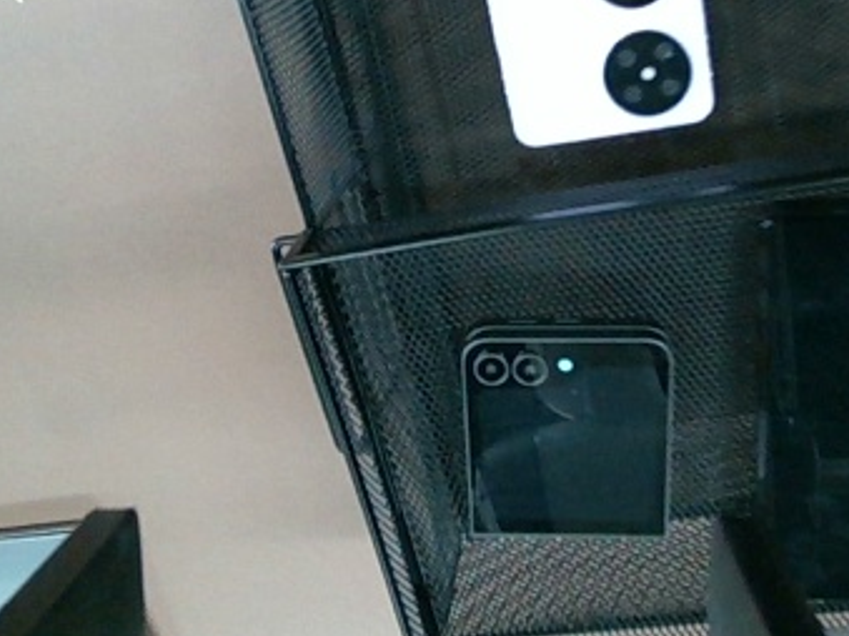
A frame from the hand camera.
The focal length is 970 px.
If I flick the lilac-white phone near (597, 51) sideways toward whichever left-or-right border of the image is closest, does it go left or right?
Answer:
Right
Which side edge of the image is the squarish black phone near (567, 434) close to, left or right?
Answer:
Right
Pushing the lilac-white phone near (597, 51) from its left side in the image, would it travel toward the edge or the middle of the photo?
Answer:
The edge
